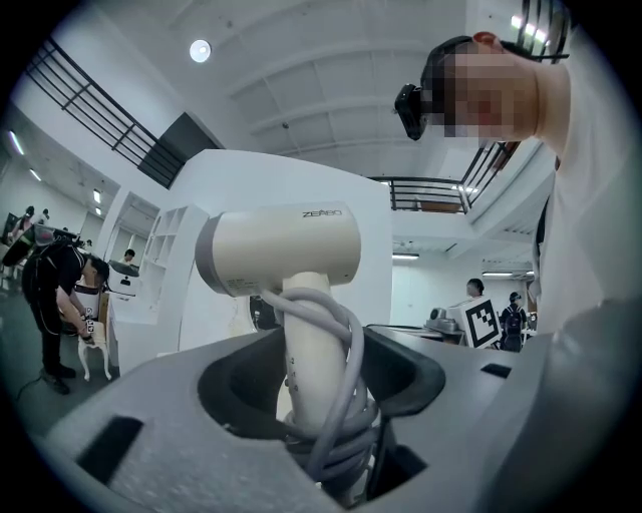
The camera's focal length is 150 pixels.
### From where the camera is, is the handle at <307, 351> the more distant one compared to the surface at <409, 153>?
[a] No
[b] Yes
a

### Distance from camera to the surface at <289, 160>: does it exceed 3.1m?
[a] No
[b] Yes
a

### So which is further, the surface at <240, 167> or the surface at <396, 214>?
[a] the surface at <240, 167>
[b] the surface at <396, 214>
b

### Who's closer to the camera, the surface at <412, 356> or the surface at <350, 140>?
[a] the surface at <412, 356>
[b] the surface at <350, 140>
a

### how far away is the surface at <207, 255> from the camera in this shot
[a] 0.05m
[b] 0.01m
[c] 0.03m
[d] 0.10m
d

